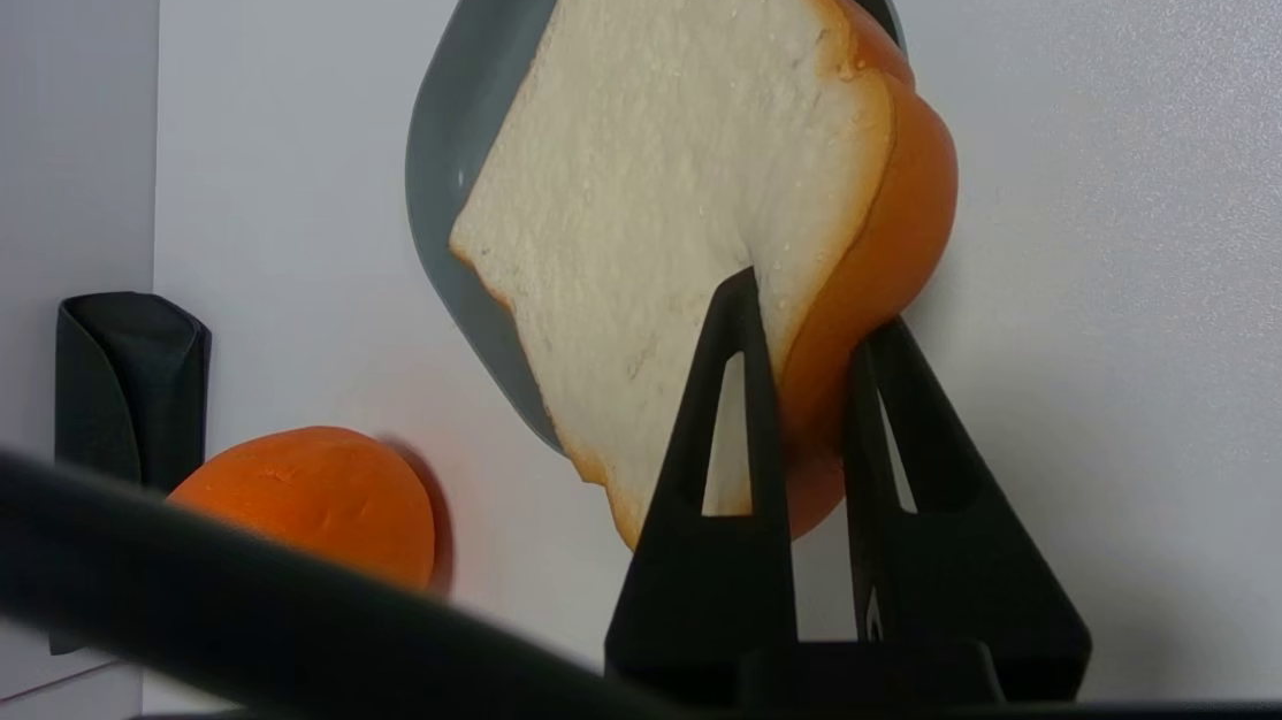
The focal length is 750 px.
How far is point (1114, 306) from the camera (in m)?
0.136
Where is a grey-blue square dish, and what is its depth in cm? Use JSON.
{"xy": [498, 20], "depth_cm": 19.8}
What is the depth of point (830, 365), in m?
0.099
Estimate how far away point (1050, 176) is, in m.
0.141
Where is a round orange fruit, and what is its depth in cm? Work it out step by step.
Position in the image: (314, 485)
Opposite edges: (222, 452), (434, 530)
Size in pixels = √((434 − 222)² + (530 − 452)²) = 226 px
Real size ≈ 6.5 cm
Distance = focal length × real size ÷ size in pixels = 750 × 6.5 ÷ 226 = 21.6 cm
